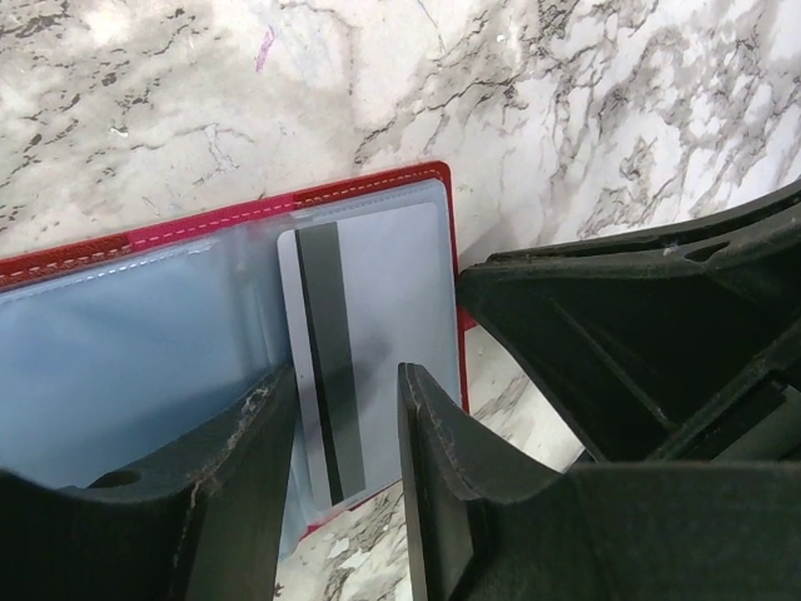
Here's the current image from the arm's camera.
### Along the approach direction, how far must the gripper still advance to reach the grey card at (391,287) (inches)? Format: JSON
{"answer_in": 1.1}

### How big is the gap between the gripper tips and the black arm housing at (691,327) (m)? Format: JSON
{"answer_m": 0.086}

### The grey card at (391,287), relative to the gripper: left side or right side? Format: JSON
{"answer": "right"}

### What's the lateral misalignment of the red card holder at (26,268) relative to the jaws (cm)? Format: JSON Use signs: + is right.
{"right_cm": -6.4}

